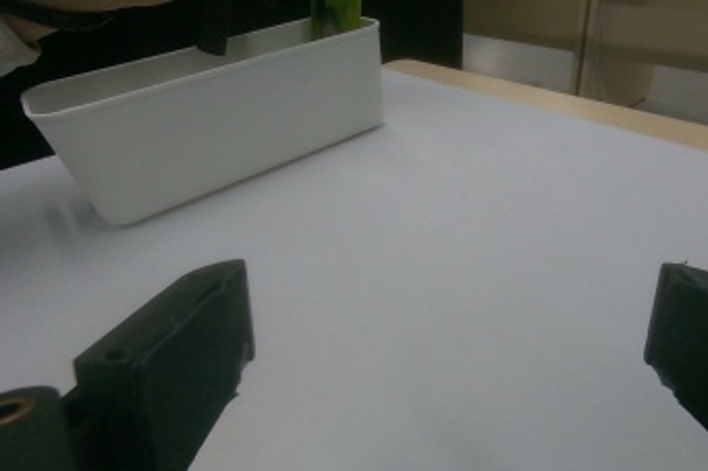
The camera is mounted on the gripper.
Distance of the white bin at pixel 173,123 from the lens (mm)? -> Around 329 millimeters.
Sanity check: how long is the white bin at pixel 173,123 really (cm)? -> Around 25.6 centimeters.
